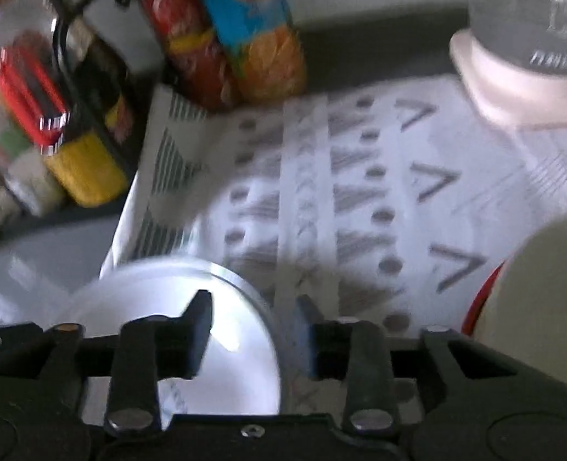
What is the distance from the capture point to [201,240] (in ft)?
1.149

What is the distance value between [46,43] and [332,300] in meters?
0.324

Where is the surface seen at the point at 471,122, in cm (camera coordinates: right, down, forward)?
(18.1, -9.9, 35.2)

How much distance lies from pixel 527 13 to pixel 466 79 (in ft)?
0.372

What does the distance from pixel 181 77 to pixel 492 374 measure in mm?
440

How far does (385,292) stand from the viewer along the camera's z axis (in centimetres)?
28.2

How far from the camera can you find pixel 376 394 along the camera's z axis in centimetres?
6.7

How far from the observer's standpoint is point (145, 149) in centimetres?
36.2

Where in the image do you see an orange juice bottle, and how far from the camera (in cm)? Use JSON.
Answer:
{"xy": [241, 5], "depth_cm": 34.4}

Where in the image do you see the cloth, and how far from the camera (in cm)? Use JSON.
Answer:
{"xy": [350, 181], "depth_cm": 35.0}

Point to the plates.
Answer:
[186,296]

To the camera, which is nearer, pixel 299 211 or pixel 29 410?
pixel 29 410

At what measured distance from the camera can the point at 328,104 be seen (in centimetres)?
41.4

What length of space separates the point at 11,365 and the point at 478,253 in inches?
11.41

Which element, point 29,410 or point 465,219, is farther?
point 465,219

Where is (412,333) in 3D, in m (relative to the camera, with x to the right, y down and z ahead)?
(0.086, 0.069, 0.259)

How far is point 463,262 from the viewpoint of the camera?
0.912 feet

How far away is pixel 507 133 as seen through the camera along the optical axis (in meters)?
0.334

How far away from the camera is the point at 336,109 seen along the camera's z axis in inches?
16.01

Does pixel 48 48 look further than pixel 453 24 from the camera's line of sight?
No

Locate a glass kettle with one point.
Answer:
(554, 16)
